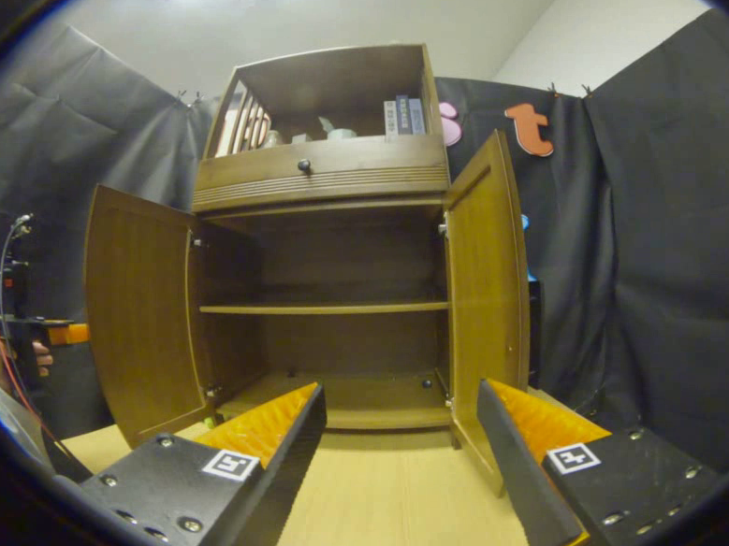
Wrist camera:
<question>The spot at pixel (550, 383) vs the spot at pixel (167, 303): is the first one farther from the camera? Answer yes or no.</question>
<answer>Yes.</answer>
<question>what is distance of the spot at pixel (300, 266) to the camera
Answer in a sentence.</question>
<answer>The spot at pixel (300, 266) sits about 0.806 m away.</answer>
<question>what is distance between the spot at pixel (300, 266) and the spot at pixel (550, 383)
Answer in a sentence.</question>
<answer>The distance is about 0.945 m.</answer>
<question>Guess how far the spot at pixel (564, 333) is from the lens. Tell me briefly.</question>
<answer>0.828 m, roughly.</answer>
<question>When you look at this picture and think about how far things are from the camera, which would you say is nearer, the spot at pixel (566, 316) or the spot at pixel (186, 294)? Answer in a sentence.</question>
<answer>The spot at pixel (186, 294) is the nearer one.</answer>
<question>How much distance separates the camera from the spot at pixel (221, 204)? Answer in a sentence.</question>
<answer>The camera is 0.530 m from the spot at pixel (221, 204).</answer>
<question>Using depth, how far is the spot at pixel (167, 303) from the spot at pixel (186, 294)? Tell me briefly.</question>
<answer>~0.058 m</answer>
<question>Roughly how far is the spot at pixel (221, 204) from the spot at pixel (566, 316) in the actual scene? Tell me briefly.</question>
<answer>Approximately 1.053 m.</answer>
